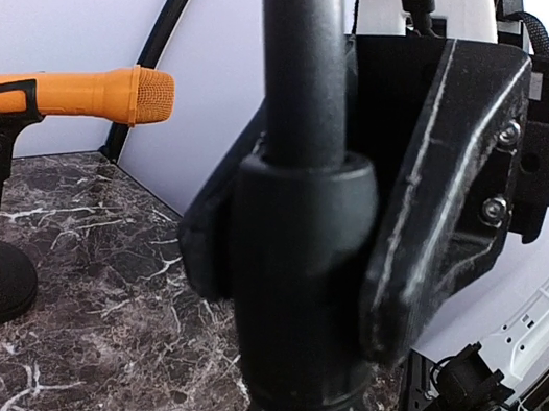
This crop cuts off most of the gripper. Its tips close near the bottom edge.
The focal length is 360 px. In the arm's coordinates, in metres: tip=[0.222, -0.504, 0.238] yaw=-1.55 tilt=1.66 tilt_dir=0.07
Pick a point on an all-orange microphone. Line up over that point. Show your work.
All-orange microphone: pixel (80, 96)
Spot straight below the gripper: (308, 403)
Offset right in the picture ≈ -0.190 m
Offset up in the picture ≈ 0.165 m
Picture right, in the arm's axes = (cos(yaw), sin(yaw)) = (cos(-1.55), sin(-1.55)) = (0.021, -1.000)
Picture up, in the arm's axes = (-sin(yaw), cos(yaw)) = (1.000, 0.021)
Move = offset right × picture right + offset up × picture up = -0.190 × (0.021, -1.000) + 0.165 × (1.000, 0.021) = (0.161, 0.193) m
New position = tip + move = (0.222, -0.504) + (0.161, 0.193) = (0.383, -0.311) m
Distance to move = √(0.161² + 0.193²) = 0.251 m
Lined up before moving (within 0.02 m)? 0.251 ≥ 0.02, so no
